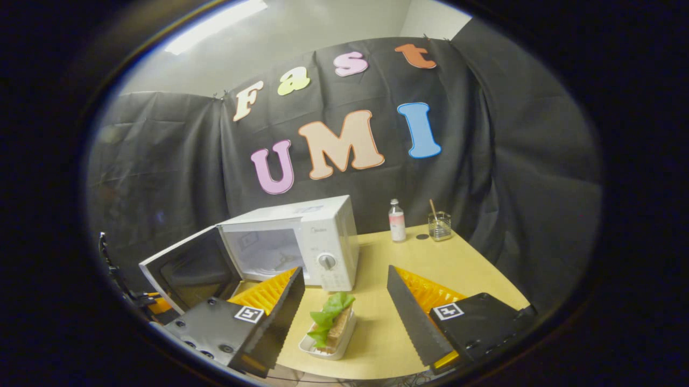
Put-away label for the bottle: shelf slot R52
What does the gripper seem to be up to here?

Reaching toward the leafy green item

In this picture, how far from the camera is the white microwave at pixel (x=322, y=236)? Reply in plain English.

Depth: 36.1 centimeters.

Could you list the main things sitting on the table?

Microwave, leafy green item in a container, bottle, clear glass

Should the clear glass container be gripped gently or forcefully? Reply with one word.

Gently

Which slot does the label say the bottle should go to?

The bottle should go to shelf slot R52.

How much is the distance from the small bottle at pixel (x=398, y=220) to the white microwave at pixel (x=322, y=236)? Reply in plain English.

Close to 36.8 centimeters.

